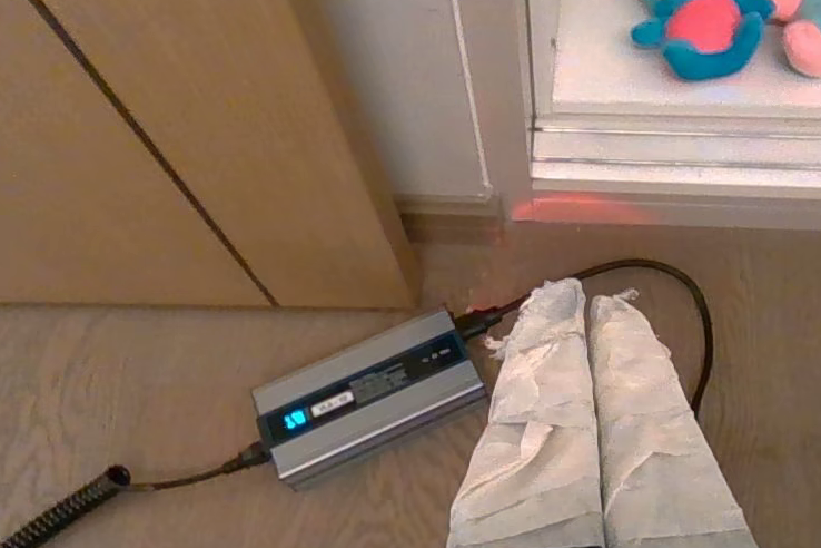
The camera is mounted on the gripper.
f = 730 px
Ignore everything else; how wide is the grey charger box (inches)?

About 4.3 in.

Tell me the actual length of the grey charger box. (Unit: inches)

About 8.9 in.

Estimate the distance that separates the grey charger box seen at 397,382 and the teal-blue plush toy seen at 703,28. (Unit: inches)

About 20.0 in.

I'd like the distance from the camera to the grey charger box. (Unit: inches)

About 29.6 in.

